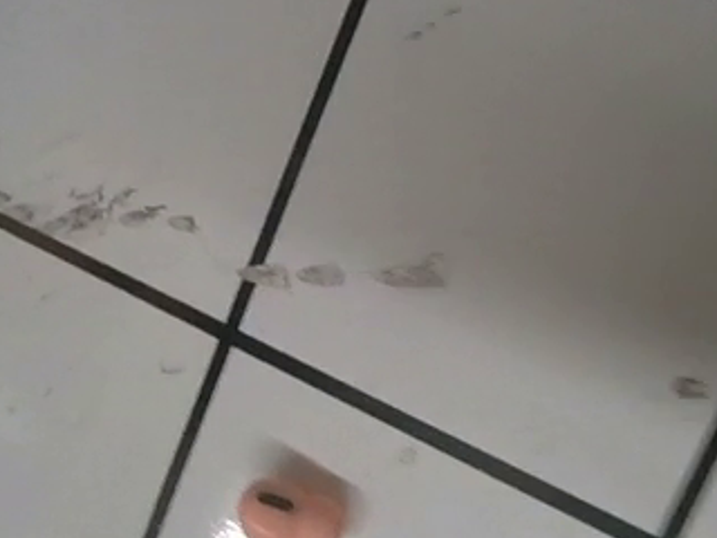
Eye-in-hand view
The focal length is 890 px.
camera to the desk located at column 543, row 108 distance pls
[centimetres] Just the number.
17.7

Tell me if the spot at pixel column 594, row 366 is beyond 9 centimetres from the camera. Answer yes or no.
Yes

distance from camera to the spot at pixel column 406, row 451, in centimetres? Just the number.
18.4

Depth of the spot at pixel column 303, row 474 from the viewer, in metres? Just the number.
0.191

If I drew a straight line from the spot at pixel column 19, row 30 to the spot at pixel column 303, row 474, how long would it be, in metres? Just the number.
0.130

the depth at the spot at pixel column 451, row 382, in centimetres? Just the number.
18.1

